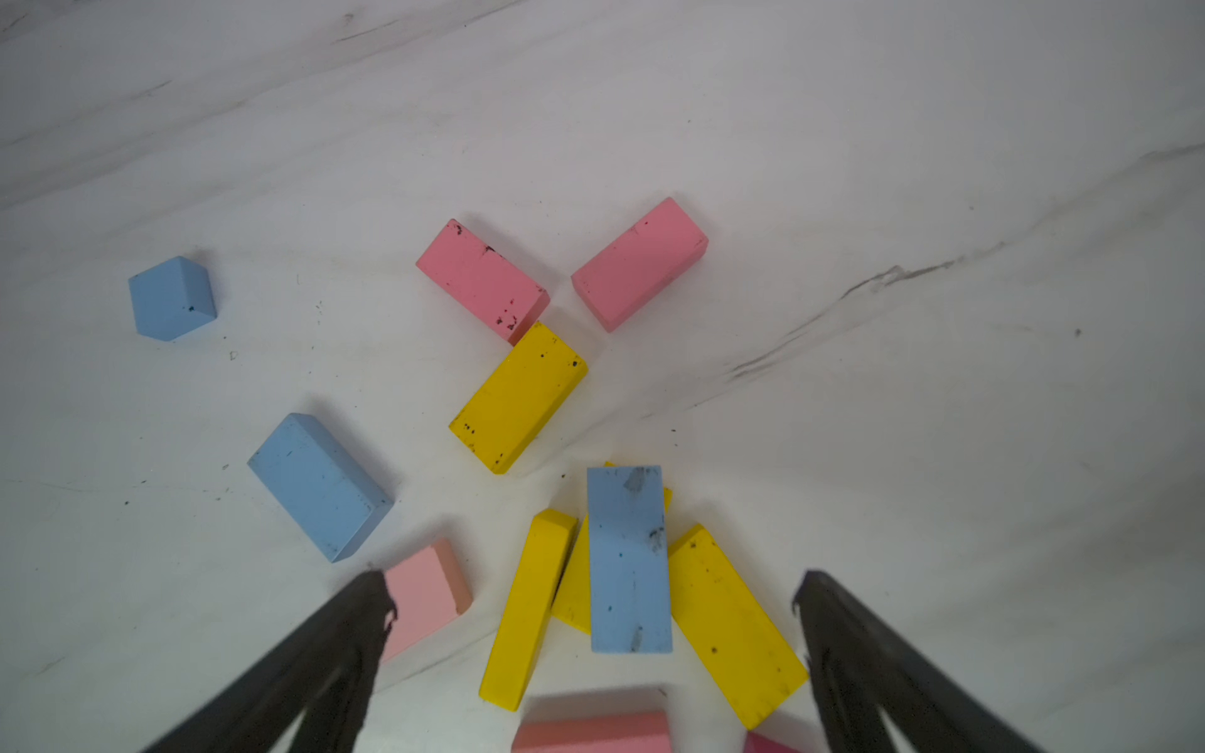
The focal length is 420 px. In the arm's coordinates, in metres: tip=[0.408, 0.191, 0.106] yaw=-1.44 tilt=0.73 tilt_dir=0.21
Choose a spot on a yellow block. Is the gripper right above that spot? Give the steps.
Yellow block: pixel (524, 390)
Going straight down, the gripper lands at: (603, 555)
Offset right in the image ≈ -0.035 m
Offset up in the image ≈ 0.061 m
Image right, in the arm's axes = (cos(yaw), sin(yaw)) = (cos(-1.44), sin(-1.44)) = (0.130, -0.991)
Image up, in the arm's axes = (-sin(yaw), cos(yaw)) = (0.991, 0.130)
Move = offset right * image right + offset up * image up = -0.035 * (0.130, -0.991) + 0.061 * (0.991, 0.130) = (0.056, 0.043) m
Goal = tip + move = (0.408, 0.191) + (0.056, 0.043) = (0.464, 0.234) m
Distance to move = sqrt(0.056^2 + 0.043^2) = 0.071 m
Lined up (within 0.02 m)? 0.071 >= 0.02, so no
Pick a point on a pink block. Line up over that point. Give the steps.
Pink block: pixel (471, 270)
Going straight down, the gripper lands at: (603, 555)
Offset right in the image ≈ -0.063 m
Offset up in the image ≈ 0.116 m
Image right, in the arm's axes = (cos(yaw), sin(yaw)) = (cos(-1.44), sin(-1.44)) = (0.130, -0.991)
Image up, in the arm's axes = (-sin(yaw), cos(yaw)) = (0.991, 0.130)
Move = offset right * image right + offset up * image up = -0.063 * (0.130, -0.991) + 0.116 * (0.991, 0.130) = (0.107, 0.078) m
Goal = tip + move = (0.408, 0.191) + (0.107, 0.078) = (0.515, 0.269) m
Distance to move = sqrt(0.107^2 + 0.078^2) = 0.132 m
Lined up to begin with (within 0.02 m)? 0.132 >= 0.02, so no
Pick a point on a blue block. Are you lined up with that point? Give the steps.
Blue block: pixel (332, 497)
Going straight down, the gripper lands at: (603, 555)
Offset right in the image ≈ -0.119 m
Offset up in the image ≈ 0.018 m
Image right, in the arm's axes = (cos(yaw), sin(yaw)) = (cos(-1.44), sin(-1.44)) = (0.130, -0.991)
Image up, in the arm's axes = (-sin(yaw), cos(yaw)) = (0.991, 0.130)
Move = offset right * image right + offset up * image up = -0.119 * (0.130, -0.991) + 0.018 * (0.991, 0.130) = (0.002, 0.120) m
Goal = tip + move = (0.408, 0.191) + (0.002, 0.120) = (0.410, 0.311) m
Distance to move = sqrt(0.002^2 + 0.120^2) = 0.120 m
Lined up (within 0.02 m)? 0.120 >= 0.02, so no
